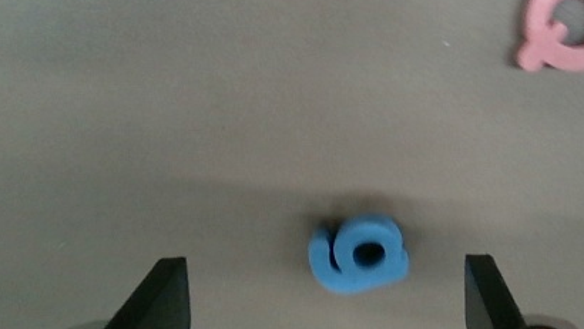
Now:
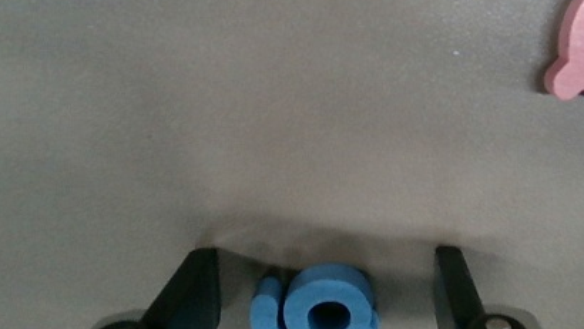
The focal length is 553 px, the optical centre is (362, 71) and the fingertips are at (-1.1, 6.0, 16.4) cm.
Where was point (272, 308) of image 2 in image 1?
[325, 249]
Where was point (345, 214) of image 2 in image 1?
[374, 175]
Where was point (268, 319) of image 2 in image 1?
[322, 258]
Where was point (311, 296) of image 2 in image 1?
[354, 239]
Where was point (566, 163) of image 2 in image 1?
[541, 121]
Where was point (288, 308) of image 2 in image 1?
[337, 249]
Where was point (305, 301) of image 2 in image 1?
[350, 243]
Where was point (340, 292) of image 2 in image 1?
[376, 235]
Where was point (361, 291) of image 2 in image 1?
[391, 232]
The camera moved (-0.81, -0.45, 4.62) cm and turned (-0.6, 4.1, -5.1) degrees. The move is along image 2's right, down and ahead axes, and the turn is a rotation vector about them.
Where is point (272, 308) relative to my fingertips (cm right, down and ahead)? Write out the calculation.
Same point in image 1: (325, 249)
Lens distortion: small
Without the rotation = (325, 249) rotated by (0.6, -4.1, 5.1) degrees = (270, 238)
Shift in y = 238 - 308 = -70 px
Pixels from centre = 238 - 71 = 167 px
Depth = (focal length × move down - pixels from centre × move ahead) / shift = (553 × (-0.45) - 167 × 4.62) / (-70) = (-248.85 - 771.54) / (-70) = -1020.39 / (-70) = 14.6 cm
Right of the camera = (x - centre x) × depth / focal length = (272 - 362) × 14.6 / 553 = -2.4 cm
Down from the camera = (y - centre y) × depth / focal length = (308 - 71) × 14.6 / 553 = 6.3 cm
From the fingertips = (right, down, depth) - fingertips = (-2.4, 6.3, 14.6) - (-1.1, 6.0, 16.4) = (-1.3, 0.3, -1.8) cm
Is that point where the fingertips would close? yes
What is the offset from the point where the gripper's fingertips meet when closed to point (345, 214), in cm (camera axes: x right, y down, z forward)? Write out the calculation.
Same point in image 1: (374, 175)
Lens distortion: small
Without the rotation = (374, 175) rotated by (0.6, -4.1, 5.1) degrees = (325, 168)
Shift in y = 168 - 214 = -46 px
Pixels from centre = 168 - 71 = 97 px
Depth = (focal length × move down - pixels from centre × move ahead) / shift = (553 × (-0.45) - 97 × 4.62) / (-46) = (-248.85 - 448.14) / (-46) = -696.99 / (-46) = 15.2 cm
Right of the camera = (x - centre x) × depth / focal length = (345 - 362) × 15.2 / 553 = -0.5 cm
Down from the camera = (y - centre y) × depth / focal length = (214 - 71) × 15.2 / 553 = 3.9 cm
From the fingertips = (right, down, depth) - fingertips = (-0.5, 3.9, 15.2) - (-1.1, 6.0, 16.4) = (0.6, -2.1, -1.2) cm
Is that point where the fingertips would close? no
